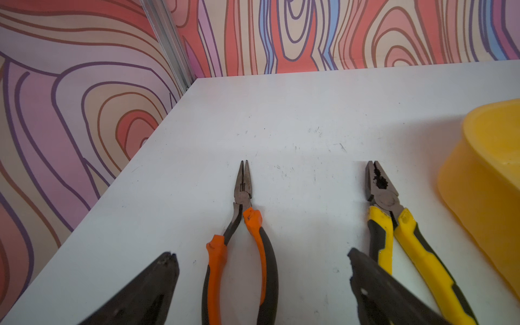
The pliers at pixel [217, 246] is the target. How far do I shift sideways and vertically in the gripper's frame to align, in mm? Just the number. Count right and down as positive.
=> -38, 47
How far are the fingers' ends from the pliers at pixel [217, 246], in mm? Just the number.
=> 77
